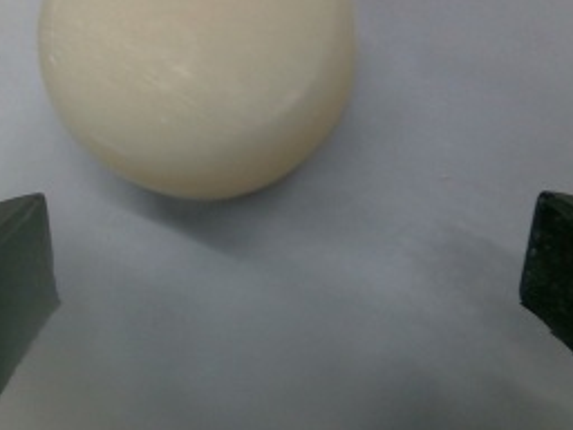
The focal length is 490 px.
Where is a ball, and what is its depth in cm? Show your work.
Position in the image: (200, 50)
Edge pixels: (41, 54), (354, 54)
Apparent size = 354 - 41 = 313 px
Actual size ≈ 6.4 cm
Distance from the camera = focal length * actual size / apparent size = 490 * 6.4 / 313 = 10.0 cm
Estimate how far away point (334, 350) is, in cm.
11.6
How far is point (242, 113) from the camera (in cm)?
9.2
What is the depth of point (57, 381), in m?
0.121
